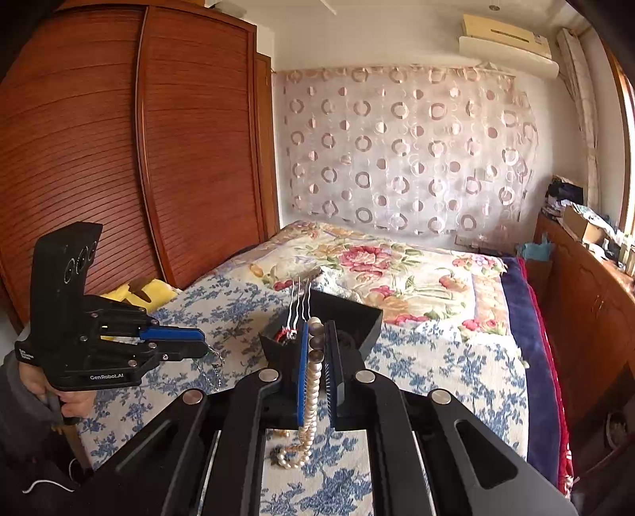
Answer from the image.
Operator: camera to pixel (x=352, y=219) distance pls
Robot: Approximately 2.22 m.
Operator: camera to pixel (x=522, y=221) distance pls
Robot: Approximately 1.46 m.
Operator: camera to pixel (x=159, y=131) distance pls
Robot: Approximately 0.73 m.
Operator: camera to pixel (x=353, y=131) distance pls
Robot: Approximately 1.84 m.
